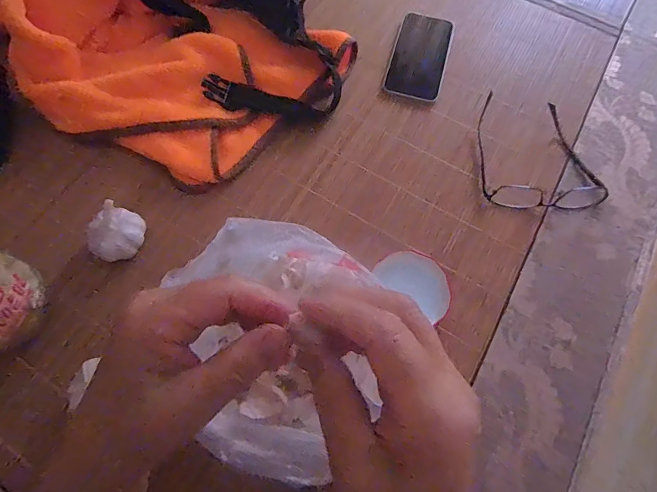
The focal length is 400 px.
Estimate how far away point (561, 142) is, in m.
0.454
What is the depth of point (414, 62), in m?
0.533
